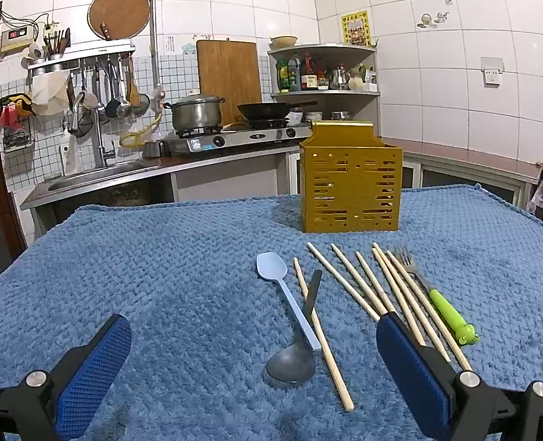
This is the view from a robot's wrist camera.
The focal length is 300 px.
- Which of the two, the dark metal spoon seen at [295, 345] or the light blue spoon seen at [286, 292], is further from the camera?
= light blue spoon
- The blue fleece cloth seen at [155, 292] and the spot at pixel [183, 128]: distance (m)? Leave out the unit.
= 1.185
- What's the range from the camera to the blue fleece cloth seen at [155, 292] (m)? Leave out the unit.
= 0.307
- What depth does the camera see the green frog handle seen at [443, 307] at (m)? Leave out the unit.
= 0.249
